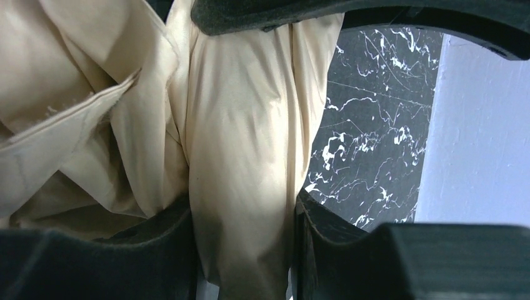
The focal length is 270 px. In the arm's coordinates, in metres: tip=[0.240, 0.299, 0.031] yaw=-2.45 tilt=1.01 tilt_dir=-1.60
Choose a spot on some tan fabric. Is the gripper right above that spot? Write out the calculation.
Tan fabric: pixel (155, 112)
Where the gripper would land: (231, 179)
Offset right in the image ≈ -0.056 m
Offset up in the image ≈ 0.042 m
Image right, in the arm's axes = (cos(yaw), sin(yaw)) = (cos(-2.45), sin(-2.45)) = (-0.770, -0.638)
Image up, in the arm's axes = (-sin(yaw), cos(yaw)) = (0.638, -0.770)
Move = offset right × image right + offset up × image up = -0.056 × (-0.770, -0.638) + 0.042 × (0.638, -0.770) = (0.070, 0.003) m
New position = tip + move = (0.240, 0.299) + (0.070, 0.003) = (0.310, 0.302) m
Distance to move = √(0.070² + 0.003²) = 0.070 m
Lined up (within 0.02 m)? 0.070 ≥ 0.02, so no
